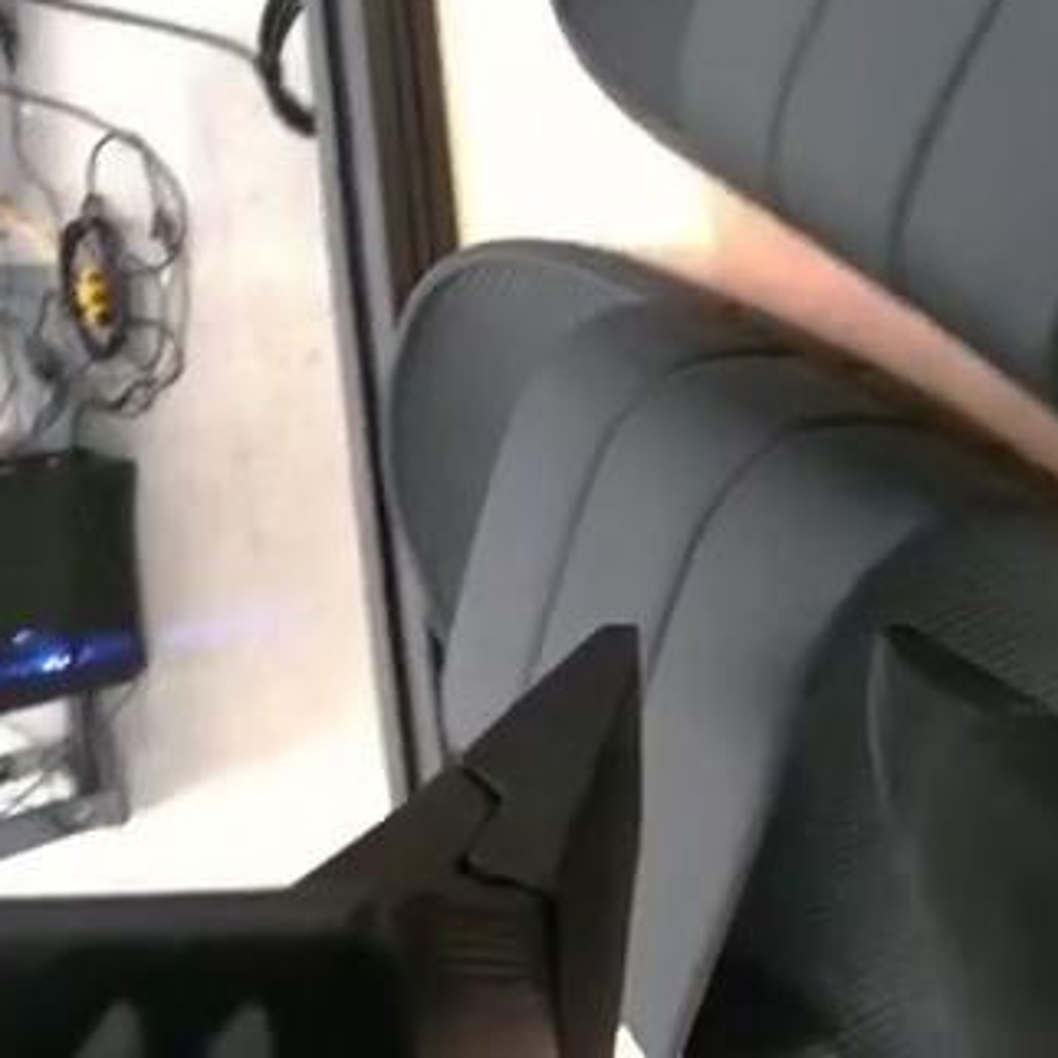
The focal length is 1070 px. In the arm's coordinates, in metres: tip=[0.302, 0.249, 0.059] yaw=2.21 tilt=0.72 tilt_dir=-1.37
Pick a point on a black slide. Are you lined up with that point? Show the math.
Black slide: pixel (681, 501)
Where the gripper would land if lowered vertically: (753, 662)
Offset right in the picture ≈ -0.011 m
Offset up in the picture ≈ 0.016 m
Picture right, in the arm's axes = (cos(yaw), sin(yaw)) = (cos(2.21), sin(2.21)) = (-0.597, 0.803)
Picture up, in the arm's axes = (-sin(yaw), cos(yaw)) = (-0.803, -0.597)
Move = offset right × picture right + offset up × picture up = -0.011 × (-0.597, 0.803) + 0.016 × (-0.803, -0.597) = (-0.006, -0.018) m
Goal = tip + move = (0.302, 0.249) + (-0.006, -0.018) = (0.296, 0.231) m
Distance to move = √((-0.006)² + (-0.018)²) = 0.019 m
Lined up (within 0.02 m)? 0.019 < 0.02, so yes
